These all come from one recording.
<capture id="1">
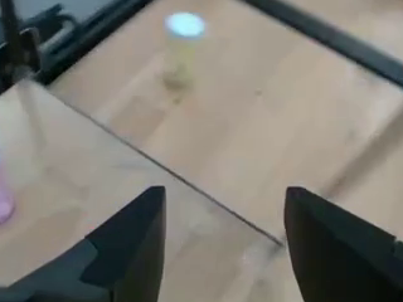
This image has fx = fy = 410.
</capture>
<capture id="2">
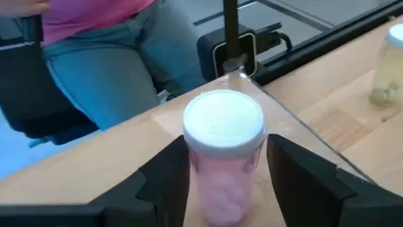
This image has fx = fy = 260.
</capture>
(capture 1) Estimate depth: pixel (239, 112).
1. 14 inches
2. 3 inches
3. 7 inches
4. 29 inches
1

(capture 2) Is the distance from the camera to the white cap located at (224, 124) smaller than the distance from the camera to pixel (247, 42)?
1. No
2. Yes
2

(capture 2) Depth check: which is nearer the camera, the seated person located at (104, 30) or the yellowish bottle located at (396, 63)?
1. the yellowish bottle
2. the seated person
1

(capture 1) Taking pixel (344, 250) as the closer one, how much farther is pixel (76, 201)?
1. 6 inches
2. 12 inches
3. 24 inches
1

